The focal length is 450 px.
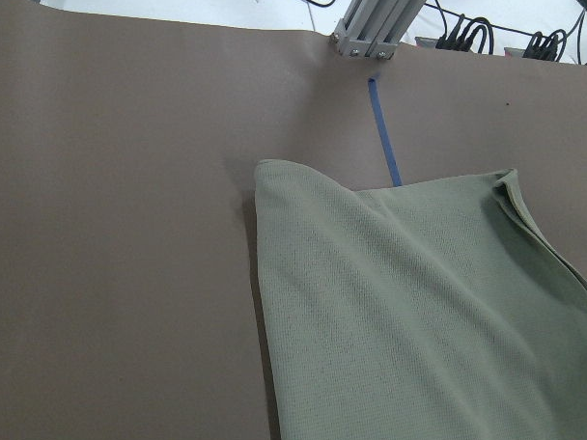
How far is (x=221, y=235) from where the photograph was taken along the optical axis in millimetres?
371

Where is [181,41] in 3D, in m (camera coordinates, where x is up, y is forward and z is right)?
(0.176, 0.441, -0.109)

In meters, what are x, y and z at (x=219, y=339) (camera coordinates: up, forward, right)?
(-0.090, 0.336, -0.056)

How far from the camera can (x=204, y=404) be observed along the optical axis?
1.033 feet

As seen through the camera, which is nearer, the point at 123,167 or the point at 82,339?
the point at 82,339

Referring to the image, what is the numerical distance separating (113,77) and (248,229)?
18.4cm

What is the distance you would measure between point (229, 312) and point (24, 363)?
14.1 centimetres

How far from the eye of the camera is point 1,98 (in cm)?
36.2

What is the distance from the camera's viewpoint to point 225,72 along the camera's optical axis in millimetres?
442

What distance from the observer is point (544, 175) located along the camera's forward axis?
52.0 centimetres

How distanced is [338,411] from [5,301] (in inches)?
9.84

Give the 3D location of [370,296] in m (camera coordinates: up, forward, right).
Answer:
(-0.066, 0.388, 0.066)

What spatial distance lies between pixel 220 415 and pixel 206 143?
22.6 centimetres

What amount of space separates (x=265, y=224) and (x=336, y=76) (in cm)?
20.0

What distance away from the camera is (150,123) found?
39.3 cm

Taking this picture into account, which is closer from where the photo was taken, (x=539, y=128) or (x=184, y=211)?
(x=184, y=211)

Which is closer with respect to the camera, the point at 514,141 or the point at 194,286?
the point at 194,286

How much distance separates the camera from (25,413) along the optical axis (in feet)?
0.925

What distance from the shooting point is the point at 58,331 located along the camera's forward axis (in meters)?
0.307

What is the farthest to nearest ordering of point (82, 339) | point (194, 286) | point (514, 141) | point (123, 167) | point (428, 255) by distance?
1. point (514, 141)
2. point (428, 255)
3. point (123, 167)
4. point (194, 286)
5. point (82, 339)

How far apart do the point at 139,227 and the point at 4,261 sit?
0.095m

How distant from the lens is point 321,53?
49.0 cm

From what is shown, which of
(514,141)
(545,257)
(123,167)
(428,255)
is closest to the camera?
(123,167)
